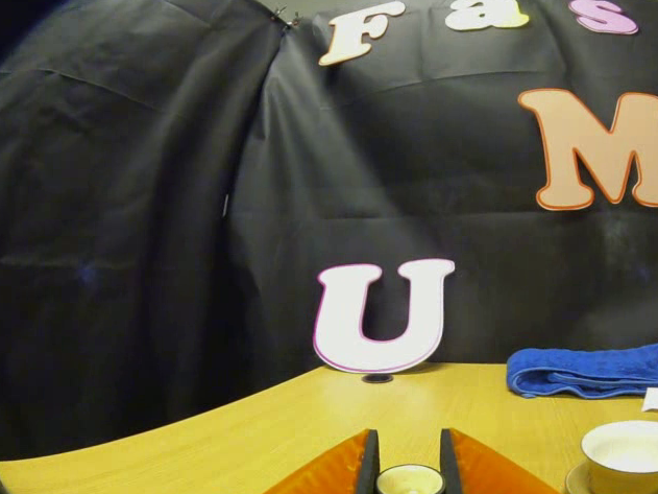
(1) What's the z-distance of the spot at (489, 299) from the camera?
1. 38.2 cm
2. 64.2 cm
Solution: 2. 64.2 cm
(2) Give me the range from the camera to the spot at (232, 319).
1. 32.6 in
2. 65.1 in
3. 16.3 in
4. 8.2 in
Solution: 1. 32.6 in
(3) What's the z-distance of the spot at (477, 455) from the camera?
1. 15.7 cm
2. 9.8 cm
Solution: 2. 9.8 cm
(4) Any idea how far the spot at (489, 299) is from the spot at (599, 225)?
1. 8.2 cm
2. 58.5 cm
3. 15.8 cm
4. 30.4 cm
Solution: 4. 30.4 cm
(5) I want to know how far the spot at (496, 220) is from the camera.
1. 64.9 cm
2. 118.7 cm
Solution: 1. 64.9 cm
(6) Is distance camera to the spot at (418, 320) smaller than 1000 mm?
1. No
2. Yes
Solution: 2. Yes
